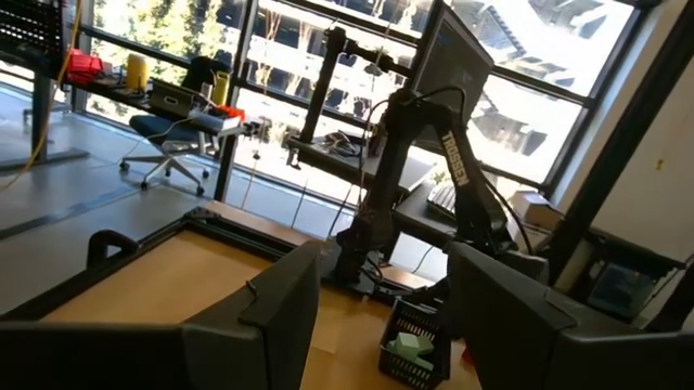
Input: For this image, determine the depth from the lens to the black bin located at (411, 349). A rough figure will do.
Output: 54 cm.
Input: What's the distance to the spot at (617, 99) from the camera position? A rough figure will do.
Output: 281 cm.
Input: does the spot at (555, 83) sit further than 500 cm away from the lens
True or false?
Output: False.
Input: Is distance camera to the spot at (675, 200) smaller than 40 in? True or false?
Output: False.
